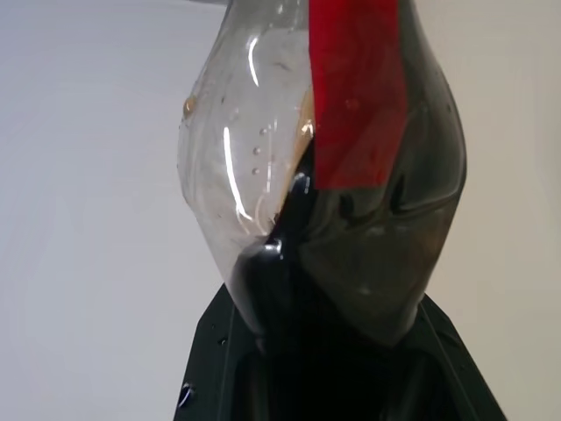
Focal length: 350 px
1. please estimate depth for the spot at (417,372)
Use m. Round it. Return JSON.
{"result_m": 0.06}
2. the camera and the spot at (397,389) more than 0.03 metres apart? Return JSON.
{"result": true}
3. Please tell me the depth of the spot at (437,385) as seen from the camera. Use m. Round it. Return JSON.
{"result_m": 0.06}
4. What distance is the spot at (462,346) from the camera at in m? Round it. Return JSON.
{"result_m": 0.07}
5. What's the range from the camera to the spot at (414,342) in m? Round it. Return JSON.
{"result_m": 0.07}
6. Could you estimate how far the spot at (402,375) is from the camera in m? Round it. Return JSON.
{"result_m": 0.06}
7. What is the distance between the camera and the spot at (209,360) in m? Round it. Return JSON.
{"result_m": 0.06}
